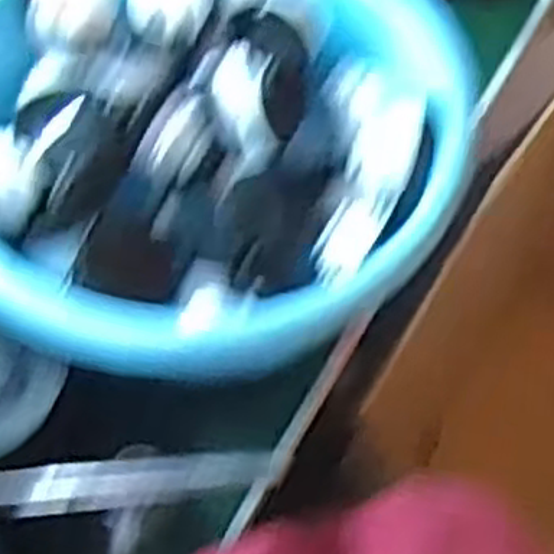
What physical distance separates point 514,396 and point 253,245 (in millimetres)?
509

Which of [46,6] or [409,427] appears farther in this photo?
[409,427]

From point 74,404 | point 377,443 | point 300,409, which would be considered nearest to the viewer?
point 74,404

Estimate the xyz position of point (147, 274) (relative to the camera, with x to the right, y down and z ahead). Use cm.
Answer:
(-9.3, -0.1, 72.6)

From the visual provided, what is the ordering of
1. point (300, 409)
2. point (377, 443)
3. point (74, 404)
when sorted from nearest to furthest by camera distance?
point (74, 404) → point (300, 409) → point (377, 443)

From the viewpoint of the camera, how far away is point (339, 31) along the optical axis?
2.431 feet

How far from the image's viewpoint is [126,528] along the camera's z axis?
66.7cm

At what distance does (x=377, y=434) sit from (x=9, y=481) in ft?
1.881

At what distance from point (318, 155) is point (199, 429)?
0.217 metres

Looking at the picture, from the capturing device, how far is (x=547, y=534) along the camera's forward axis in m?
1.106

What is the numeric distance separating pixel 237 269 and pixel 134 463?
160 mm

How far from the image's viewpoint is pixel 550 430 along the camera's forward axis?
3.666 ft

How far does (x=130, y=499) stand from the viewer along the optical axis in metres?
0.633

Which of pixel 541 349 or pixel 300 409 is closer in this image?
pixel 300 409

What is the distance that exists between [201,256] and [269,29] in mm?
177

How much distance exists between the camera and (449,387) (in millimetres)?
1136

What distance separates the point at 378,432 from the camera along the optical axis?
1122mm

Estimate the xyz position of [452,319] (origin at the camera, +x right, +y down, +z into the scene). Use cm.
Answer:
(19.6, 4.8, 113.4)

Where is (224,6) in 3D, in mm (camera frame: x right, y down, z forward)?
(-38, -196, 741)

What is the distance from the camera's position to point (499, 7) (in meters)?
0.916

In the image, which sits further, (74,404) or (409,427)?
(409,427)

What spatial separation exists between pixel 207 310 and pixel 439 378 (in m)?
0.513

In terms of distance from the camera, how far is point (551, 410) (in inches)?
43.99
